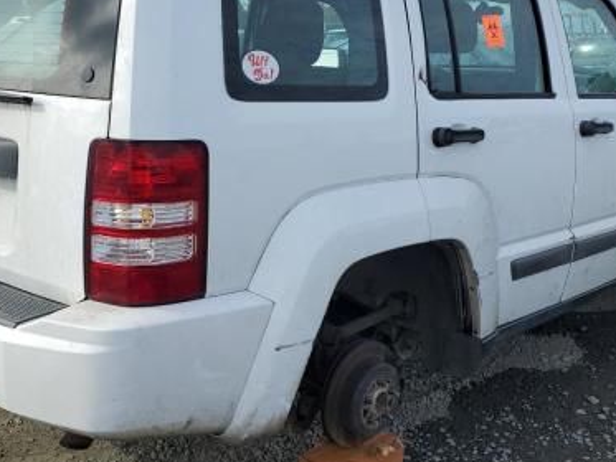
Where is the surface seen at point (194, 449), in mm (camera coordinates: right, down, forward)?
(-436, 830, 2994)

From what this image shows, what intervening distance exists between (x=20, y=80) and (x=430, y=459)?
2037 mm

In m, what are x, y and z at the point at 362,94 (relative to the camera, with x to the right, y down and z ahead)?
(0.17, -0.43, 2.39)

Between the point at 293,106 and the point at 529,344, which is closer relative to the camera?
the point at 293,106

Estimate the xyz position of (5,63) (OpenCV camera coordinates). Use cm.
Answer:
(-91, -51, 226)

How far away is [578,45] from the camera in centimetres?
346

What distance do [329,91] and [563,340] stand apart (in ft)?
8.26

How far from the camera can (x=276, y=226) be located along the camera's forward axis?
85.1 inches

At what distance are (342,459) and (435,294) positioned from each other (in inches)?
28.0

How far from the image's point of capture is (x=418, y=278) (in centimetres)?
290

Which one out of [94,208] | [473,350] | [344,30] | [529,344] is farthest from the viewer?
[529,344]

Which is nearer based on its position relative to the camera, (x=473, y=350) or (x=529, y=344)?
(x=473, y=350)

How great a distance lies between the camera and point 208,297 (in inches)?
81.0

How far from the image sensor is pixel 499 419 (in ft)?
11.0

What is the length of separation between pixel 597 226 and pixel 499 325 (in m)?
0.83

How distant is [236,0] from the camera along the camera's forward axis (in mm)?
2080

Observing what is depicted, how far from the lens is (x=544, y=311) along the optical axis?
10.9 ft

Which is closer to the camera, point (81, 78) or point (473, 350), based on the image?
point (81, 78)

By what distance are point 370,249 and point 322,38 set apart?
0.66 metres

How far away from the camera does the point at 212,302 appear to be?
6.73 feet

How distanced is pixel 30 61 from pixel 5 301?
2.27 feet

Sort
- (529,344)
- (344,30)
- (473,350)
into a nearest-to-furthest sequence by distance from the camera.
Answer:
(344,30) < (473,350) < (529,344)

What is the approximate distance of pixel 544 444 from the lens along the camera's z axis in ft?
10.5
